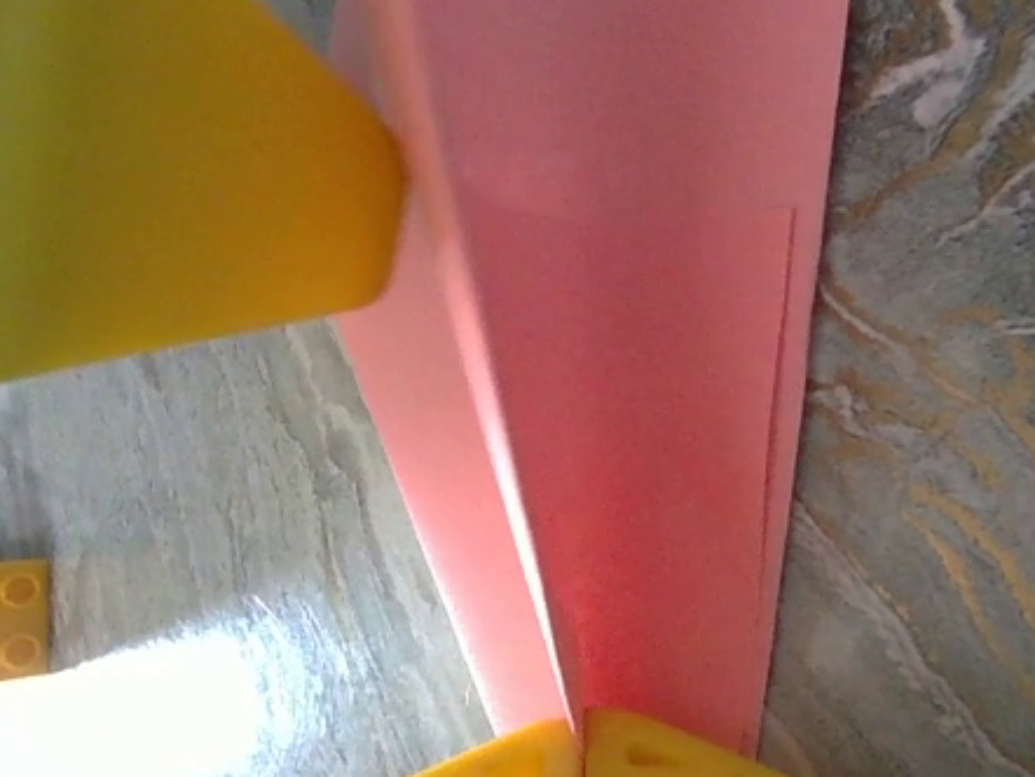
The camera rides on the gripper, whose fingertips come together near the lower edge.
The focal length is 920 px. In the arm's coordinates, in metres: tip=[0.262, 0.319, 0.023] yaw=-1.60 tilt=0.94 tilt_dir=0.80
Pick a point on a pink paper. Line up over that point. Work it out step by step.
Pink paper: pixel (605, 33)
Spot straight below the gripper: (632, 749)
Offset right in the picture ~ 0.010 m, after correcting for the viewing angle (in raw pixels, the point is left of the landing spot)
Offset up in the picture ~ 0.073 m
Picture right, in the arm's axes = (cos(yaw), sin(yaw)) = (cos(-1.60), sin(-1.60)) = (-0.029, -1.000)
Picture up, in the arm's axes = (-sin(yaw), cos(yaw)) = (1.000, -0.029)
Move = offset right * picture right + offset up * picture up = 0.010 * (-0.029, -1.000) + 0.073 * (1.000, -0.029) = (0.073, -0.012) m
Target = tip + move = (0.262, 0.319) + (0.073, -0.012) = (0.335, 0.307) m
Distance to move = sqrt(0.073**2 + (-0.012)**2) = 0.074 m
Already lined up (within 0.02 m)? 0.074 >= 0.02, so no
